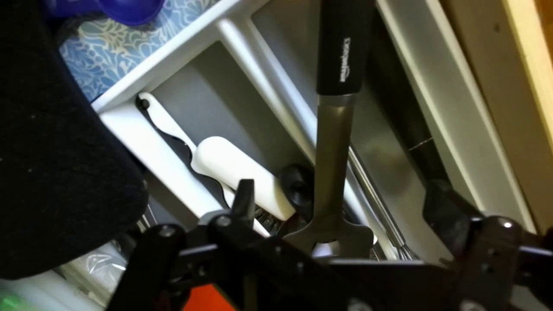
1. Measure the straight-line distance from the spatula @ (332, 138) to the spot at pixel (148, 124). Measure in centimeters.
15.5
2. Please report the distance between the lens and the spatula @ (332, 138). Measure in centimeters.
17.8
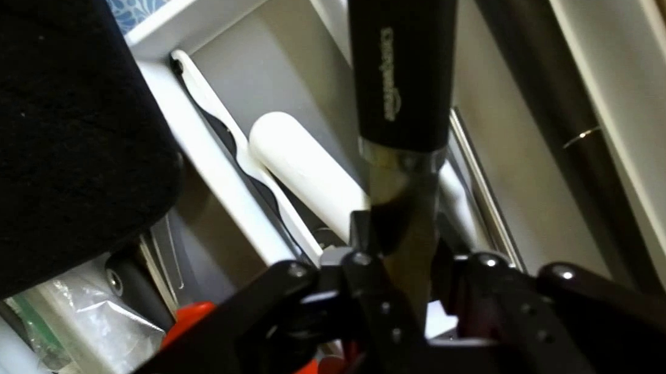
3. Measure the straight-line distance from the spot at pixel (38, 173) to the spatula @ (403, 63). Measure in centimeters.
17.1
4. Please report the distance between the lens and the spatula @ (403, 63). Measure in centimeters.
12.9
